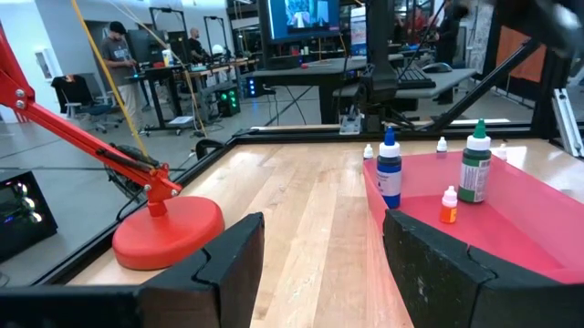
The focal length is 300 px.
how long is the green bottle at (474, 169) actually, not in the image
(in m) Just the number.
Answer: 0.118
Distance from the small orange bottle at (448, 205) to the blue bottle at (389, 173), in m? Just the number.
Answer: 0.084
